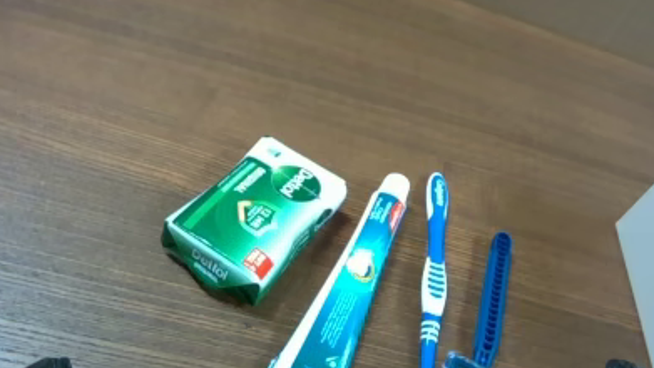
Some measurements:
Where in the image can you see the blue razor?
(489, 333)
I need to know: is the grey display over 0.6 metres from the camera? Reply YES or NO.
not visible
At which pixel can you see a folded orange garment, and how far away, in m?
not in the image
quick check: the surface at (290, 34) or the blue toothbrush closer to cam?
blue toothbrush
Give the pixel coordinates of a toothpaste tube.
(347, 293)
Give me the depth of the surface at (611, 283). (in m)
0.334
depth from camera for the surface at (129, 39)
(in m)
0.381
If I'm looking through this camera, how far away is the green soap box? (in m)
0.260
